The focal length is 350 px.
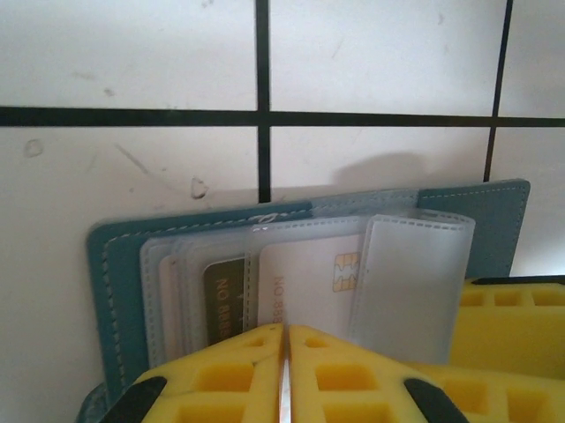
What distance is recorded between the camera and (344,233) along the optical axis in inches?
3.91

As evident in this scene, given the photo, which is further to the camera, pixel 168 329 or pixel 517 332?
pixel 517 332

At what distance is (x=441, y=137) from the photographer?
0.12 metres

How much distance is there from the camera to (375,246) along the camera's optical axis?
0.331ft

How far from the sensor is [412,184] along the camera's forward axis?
0.12m

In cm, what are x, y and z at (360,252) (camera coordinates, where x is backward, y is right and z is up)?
(-10.1, 2.3, -1.1)

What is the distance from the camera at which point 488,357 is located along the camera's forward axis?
11.3 centimetres

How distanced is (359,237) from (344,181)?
0.02 meters

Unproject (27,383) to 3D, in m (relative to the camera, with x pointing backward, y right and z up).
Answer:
(-0.079, -0.058, -0.039)

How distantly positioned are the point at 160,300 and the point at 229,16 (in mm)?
71

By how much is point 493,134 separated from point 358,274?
0.09 m

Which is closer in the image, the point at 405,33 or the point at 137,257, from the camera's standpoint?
the point at 137,257

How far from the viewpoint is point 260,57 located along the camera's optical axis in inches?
3.47

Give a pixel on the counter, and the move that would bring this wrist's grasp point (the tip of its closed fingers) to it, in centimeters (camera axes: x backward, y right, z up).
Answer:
[380, 53], offset (-1.1, 2.9, 8.3)

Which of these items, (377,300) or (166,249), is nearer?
(166,249)

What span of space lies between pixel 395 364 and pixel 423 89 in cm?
8.9

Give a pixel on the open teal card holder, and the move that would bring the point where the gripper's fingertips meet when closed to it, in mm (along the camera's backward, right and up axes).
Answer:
(110,291), offset (13, -41, 16)

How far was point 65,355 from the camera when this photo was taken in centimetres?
8.1

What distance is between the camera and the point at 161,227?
3.29 inches
